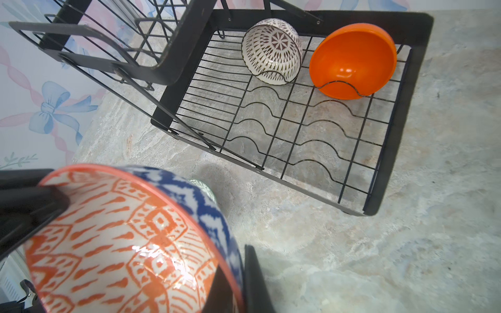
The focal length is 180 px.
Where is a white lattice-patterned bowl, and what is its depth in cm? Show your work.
Location: (272, 51)
Endpoints: (242, 51), (302, 51)
Apparent span = 302 - 242 = 60 px
Real span ~ 11.1 cm
Depth = focal length * real span / apparent span = 180 * 11.1 / 60 = 33.3 cm
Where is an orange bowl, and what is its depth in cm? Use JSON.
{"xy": [352, 60], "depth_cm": 27.5}
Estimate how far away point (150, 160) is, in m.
0.428
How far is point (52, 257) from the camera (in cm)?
10.0
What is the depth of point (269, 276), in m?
0.290
